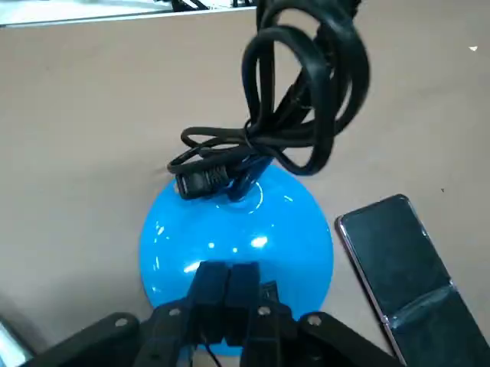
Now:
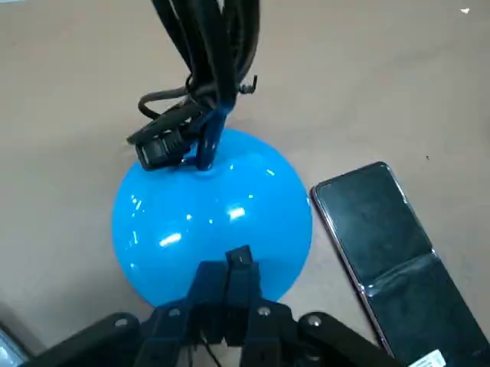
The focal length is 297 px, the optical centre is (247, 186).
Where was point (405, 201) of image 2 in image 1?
[424, 233]
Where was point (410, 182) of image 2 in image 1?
[427, 214]
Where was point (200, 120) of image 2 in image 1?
[251, 161]
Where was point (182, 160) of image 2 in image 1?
[217, 192]
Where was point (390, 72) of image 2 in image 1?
[406, 105]
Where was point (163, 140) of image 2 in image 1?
[206, 174]
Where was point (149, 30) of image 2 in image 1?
[178, 57]
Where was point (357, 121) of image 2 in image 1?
[377, 152]
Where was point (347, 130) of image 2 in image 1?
[367, 161]
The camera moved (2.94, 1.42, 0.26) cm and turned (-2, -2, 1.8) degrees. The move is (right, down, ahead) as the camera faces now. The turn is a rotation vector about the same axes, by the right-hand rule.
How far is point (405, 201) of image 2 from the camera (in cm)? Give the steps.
Match in image 1: (424, 233)
Lens distortion: small
Corrected for the turn = (424, 233) rotated by (2, 2, -1.8) degrees = (439, 218)
Shift in x = 439 - 405 = 34 px
Pixels from centre = 439 - 247 = 192 px
Depth = (focal length * move right - pixels from centre * move ahead) / shift = (297 * 2.94 - 192 * 0.26) / 34 = (873.18 - 49.92) / 34 = 823.26 / 34 = 24.2 cm
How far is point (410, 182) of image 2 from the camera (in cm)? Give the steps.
Match in image 1: (427, 214)
Lens distortion: small
Corrected for the turn = (427, 214) rotated by (2, 2, -1.8) degrees = (442, 198)
Shift in x = 442 - 410 = 32 px
Pixels from centre = 442 - 247 = 195 px
Depth = (focal length * move right - pixels from centre * move ahead) / shift = (297 * 2.94 - 195 * 0.26) / 32 = (873.18 - 50.7) / 32 = 822.48 / 32 = 25.7 cm
